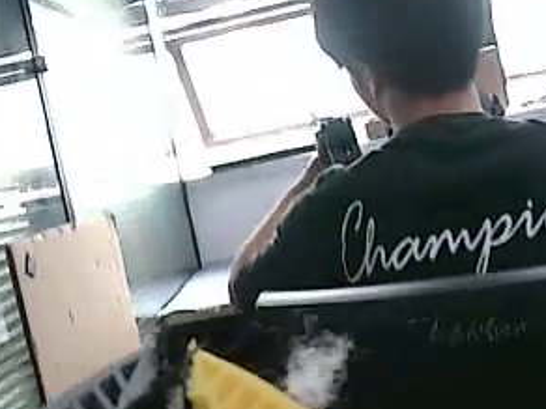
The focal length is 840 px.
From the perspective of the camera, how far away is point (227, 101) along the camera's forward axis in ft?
8.205

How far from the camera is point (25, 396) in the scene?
1279 millimetres

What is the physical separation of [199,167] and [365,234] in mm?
1549

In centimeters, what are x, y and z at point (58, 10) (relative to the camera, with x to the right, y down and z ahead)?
(-43.2, -39.3, 167.6)

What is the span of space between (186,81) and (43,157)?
3.368 feet

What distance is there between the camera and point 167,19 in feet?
7.924

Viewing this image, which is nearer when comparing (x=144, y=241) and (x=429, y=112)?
(x=429, y=112)

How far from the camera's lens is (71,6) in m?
1.764

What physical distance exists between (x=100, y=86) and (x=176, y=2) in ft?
2.149

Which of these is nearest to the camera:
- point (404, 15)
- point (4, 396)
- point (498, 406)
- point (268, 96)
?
point (498, 406)

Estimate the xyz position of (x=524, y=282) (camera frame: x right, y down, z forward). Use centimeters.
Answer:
(22.0, 6.9, 75.6)

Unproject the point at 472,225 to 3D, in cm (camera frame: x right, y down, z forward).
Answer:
(21.6, 2.2, 93.1)

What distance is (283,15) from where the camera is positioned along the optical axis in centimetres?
241.3

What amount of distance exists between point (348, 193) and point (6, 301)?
60.5cm

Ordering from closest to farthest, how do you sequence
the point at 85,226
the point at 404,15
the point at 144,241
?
1. the point at 404,15
2. the point at 85,226
3. the point at 144,241

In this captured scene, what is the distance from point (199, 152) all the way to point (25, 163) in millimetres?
1069

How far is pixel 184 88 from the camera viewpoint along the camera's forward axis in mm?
2487

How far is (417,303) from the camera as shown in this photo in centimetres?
76.7

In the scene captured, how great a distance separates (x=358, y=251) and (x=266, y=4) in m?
1.555

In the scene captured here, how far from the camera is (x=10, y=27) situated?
1.503 meters

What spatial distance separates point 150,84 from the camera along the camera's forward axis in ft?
7.304

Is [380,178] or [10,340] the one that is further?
[10,340]
